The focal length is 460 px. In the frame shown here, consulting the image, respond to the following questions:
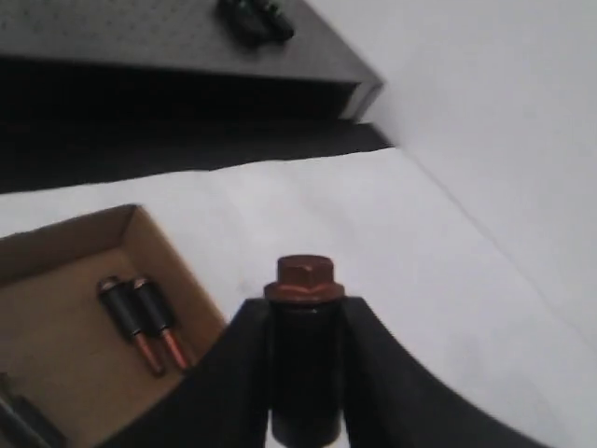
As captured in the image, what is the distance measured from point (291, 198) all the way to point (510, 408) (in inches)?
9.79

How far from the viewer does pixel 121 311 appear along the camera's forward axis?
0.263m

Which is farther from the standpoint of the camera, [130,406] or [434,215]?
[434,215]

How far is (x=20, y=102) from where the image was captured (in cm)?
33.0

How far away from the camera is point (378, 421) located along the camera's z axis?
0.070 metres

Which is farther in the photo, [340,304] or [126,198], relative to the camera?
[126,198]

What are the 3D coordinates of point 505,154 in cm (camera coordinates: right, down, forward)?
(25.7, -6.2, 57.9)

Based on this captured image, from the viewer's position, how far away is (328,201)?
41.9cm

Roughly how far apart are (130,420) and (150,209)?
0.444 ft

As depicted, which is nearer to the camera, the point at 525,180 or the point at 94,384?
the point at 94,384

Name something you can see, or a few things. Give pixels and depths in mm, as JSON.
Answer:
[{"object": "bolt", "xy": [304, 274], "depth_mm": 111}]

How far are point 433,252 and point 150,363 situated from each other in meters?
0.286

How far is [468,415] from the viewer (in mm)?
67

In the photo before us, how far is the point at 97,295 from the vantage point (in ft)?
0.887

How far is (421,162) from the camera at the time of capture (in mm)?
556

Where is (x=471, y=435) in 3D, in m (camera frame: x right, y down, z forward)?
(0.023, 0.031, 0.062)

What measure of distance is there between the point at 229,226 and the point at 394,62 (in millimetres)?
382

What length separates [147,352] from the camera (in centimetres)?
26.5
